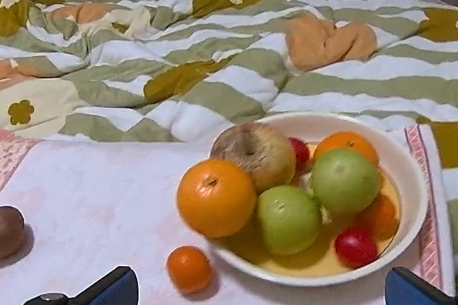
Query: Panning which way, left or right, would carry the bowl at <311, 127> out of view before it ever reaches the centre?
Result: left
Query: Measuring x from the photo's centre, increasing to the right, is the bowl at <311, 127>'s horizontal error positive or negative?
Result: positive
